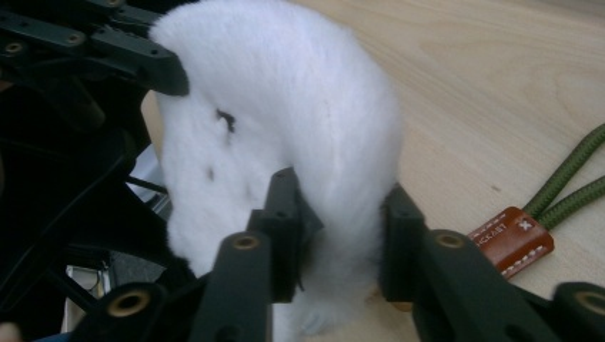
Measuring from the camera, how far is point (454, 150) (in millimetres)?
180

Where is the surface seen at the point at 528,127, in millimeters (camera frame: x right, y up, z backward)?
(122, 23, -165)

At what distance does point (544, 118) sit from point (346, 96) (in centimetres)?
13.0

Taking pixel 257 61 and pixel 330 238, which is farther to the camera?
pixel 257 61

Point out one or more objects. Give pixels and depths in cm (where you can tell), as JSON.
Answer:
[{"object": "green cord", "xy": [561, 175]}, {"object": "plush", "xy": [286, 91], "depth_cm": 11.1}, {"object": "brown leather tag", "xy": [512, 238], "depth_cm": 13.7}]

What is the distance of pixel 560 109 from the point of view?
16.1 cm

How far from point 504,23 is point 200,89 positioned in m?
0.194

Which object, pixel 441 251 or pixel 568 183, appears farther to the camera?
pixel 568 183

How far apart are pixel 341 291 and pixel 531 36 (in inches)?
7.57

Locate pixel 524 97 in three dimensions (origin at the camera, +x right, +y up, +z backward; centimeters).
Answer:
(12.5, 4.1, -17.3)

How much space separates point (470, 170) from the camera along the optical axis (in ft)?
0.560

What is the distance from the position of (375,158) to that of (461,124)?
12.9 centimetres

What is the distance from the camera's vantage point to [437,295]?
61 millimetres

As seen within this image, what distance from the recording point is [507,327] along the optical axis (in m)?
0.047

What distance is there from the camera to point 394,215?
7.4cm

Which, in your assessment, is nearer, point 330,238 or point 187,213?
point 330,238

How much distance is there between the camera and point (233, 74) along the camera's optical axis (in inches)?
5.02

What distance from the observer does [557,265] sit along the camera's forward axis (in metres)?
0.136
